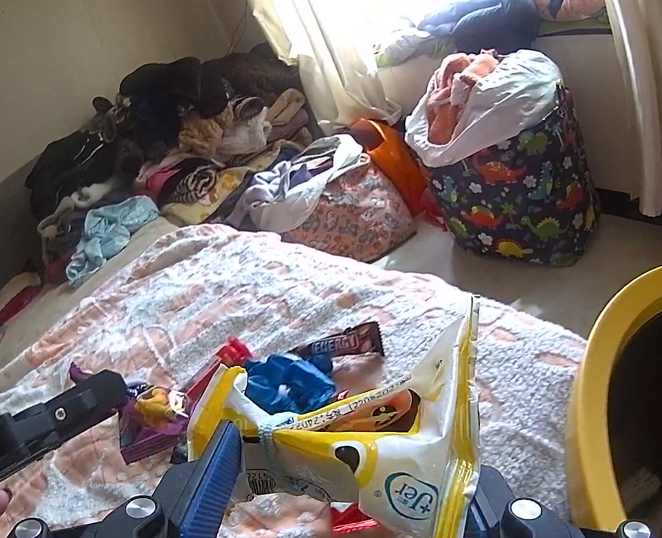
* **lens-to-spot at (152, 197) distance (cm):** 162
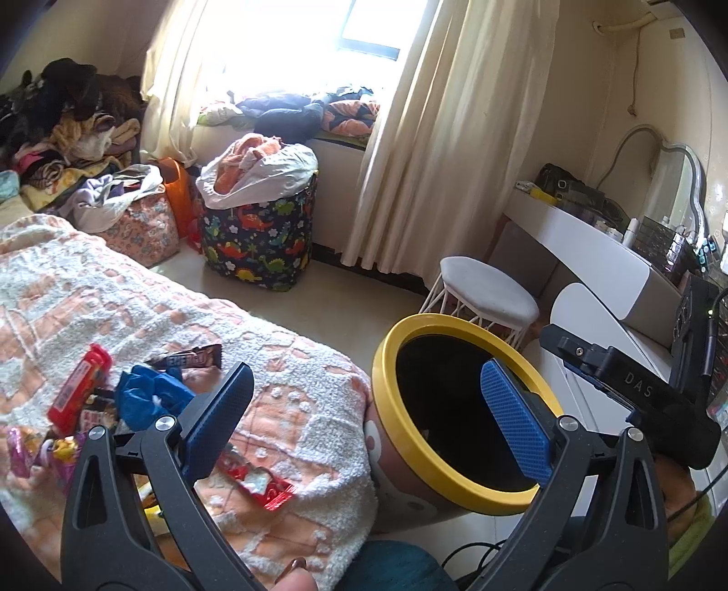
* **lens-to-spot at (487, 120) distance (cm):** 93
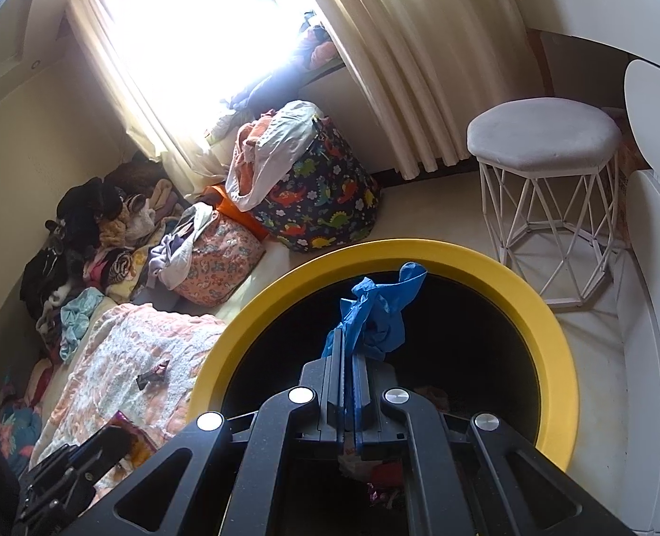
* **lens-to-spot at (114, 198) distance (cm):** 136
